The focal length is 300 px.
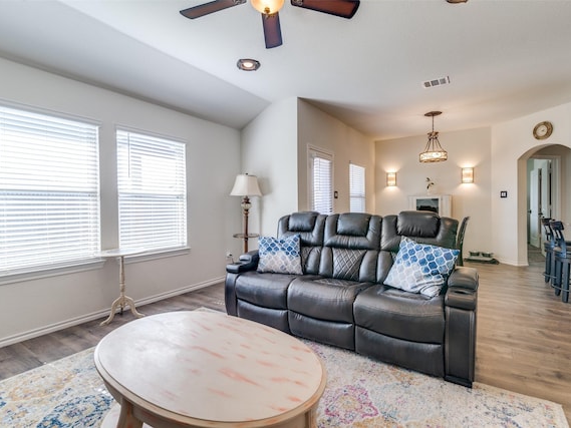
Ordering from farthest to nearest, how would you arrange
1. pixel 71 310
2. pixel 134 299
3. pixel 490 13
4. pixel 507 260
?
pixel 507 260, pixel 134 299, pixel 71 310, pixel 490 13

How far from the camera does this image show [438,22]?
2.59m

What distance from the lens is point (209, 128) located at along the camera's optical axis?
457 centimetres

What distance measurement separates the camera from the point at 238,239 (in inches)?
199

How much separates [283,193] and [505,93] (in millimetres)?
3460

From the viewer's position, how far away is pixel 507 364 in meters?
2.22

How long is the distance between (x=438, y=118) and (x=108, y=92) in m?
5.23

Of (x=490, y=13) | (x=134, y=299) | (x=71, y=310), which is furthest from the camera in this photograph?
(x=134, y=299)

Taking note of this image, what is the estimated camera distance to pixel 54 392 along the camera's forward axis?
1976mm

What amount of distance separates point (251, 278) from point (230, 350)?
142 centimetres

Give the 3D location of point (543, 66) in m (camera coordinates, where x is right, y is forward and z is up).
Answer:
(2.96, 3.37, 1.69)

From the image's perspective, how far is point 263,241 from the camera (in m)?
3.29

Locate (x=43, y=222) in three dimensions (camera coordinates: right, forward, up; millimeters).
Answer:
(-2360, 2907, -78)

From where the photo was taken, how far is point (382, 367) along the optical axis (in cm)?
220

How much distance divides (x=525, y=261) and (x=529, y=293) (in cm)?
207

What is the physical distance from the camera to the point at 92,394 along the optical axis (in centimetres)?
195

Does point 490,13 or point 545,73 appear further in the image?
point 545,73

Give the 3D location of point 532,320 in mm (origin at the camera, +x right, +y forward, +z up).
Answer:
(2526, 3006, -1088)

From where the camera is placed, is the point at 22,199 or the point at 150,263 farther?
the point at 150,263

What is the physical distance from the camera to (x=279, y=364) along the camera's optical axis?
1.41m

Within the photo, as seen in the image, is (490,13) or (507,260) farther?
(507,260)

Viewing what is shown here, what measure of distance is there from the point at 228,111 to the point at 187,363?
3797 millimetres

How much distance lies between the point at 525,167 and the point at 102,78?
22.9 ft
